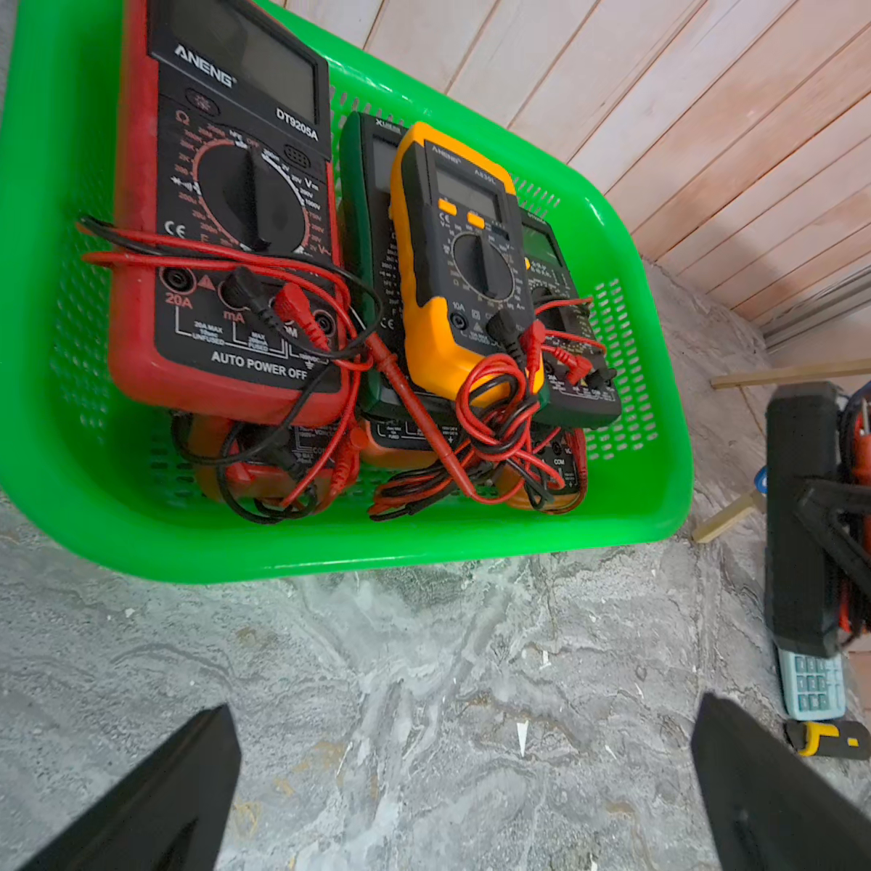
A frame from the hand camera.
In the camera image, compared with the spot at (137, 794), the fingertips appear higher.
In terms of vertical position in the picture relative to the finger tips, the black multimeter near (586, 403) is further up.
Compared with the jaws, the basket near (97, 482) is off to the left.
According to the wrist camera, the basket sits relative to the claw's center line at 0.6cm up.
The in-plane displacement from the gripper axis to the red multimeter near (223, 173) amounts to 9.3cm left and 9.1cm up.
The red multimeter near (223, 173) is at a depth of 18.9cm.
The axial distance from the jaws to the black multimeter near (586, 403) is 21.3cm.
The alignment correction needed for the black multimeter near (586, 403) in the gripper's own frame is 7.4cm right and 2.5cm down.
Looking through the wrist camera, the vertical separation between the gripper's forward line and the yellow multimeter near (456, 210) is 7.6cm up.
